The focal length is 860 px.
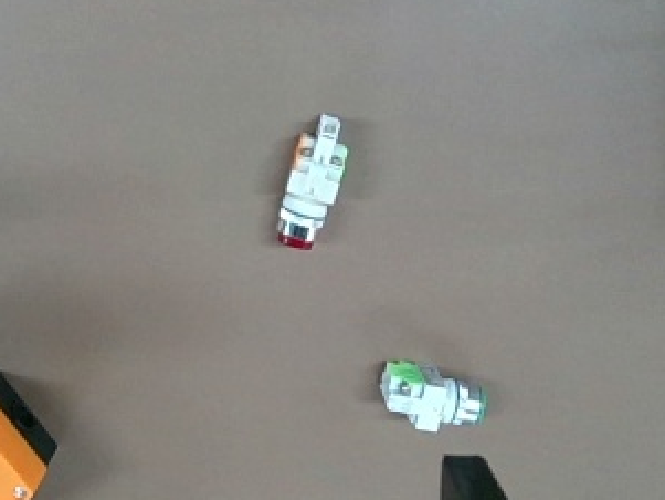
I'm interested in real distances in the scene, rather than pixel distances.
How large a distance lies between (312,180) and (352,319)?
4.24 inches

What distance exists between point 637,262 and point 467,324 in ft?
0.382

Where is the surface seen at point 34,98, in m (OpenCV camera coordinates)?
(-0.189, -0.095, 0.522)

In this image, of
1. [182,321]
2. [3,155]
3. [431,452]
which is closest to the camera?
[3,155]

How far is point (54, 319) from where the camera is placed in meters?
0.561

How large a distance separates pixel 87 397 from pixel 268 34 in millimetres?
270

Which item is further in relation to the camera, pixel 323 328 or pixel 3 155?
pixel 323 328

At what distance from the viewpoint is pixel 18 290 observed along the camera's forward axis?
0.554m

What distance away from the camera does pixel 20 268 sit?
1.806ft

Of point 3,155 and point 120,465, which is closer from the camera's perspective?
point 3,155

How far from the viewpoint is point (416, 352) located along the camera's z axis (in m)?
0.585

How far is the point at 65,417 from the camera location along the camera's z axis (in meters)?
0.580

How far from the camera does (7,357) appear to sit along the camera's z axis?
566 mm

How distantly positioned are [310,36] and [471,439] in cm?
29.0

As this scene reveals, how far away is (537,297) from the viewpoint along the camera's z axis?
58.1 centimetres

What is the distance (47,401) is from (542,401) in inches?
13.07

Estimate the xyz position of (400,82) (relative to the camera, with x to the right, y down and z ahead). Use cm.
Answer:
(4.2, -10.5, 53.7)

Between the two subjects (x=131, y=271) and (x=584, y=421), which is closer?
(x=131, y=271)

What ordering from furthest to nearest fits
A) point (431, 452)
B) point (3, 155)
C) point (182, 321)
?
point (431, 452) > point (182, 321) > point (3, 155)

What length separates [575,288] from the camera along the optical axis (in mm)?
581

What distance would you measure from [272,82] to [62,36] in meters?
0.135

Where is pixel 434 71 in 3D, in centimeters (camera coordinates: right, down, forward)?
(6.3, -11.2, 53.7)

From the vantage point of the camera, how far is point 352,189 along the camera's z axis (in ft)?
1.813
